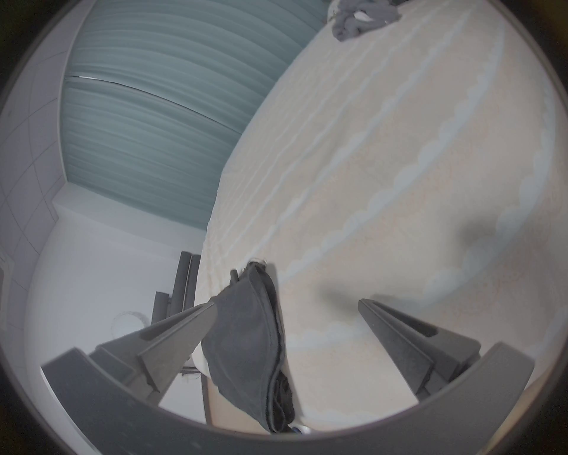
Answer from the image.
camera depth of pixel [274, 182]:
0.287 metres
camera range to pixel [143, 197]:
1.645 metres
distant one of pixel [257, 275], pixel [217, 284]:
Pixel [217, 284]
pixel [298, 232] depth estimate:
0.186 metres
